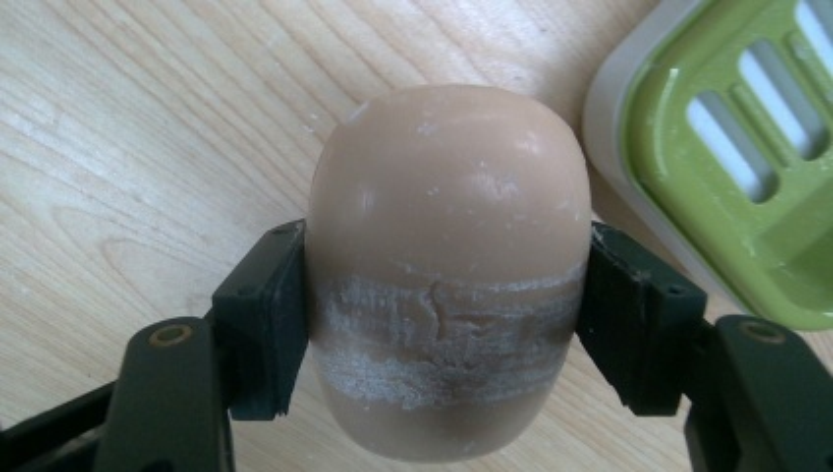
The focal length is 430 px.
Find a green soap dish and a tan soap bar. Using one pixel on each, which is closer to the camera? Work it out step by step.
Green soap dish: pixel (747, 148), depth ≈ 12.4 cm
Tan soap bar: pixel (448, 266), depth ≈ 6.8 cm
Depths: 6.8 < 12.4
Answer: tan soap bar
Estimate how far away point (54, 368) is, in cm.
14.2
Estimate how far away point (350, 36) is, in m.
0.112
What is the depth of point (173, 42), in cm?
10.9
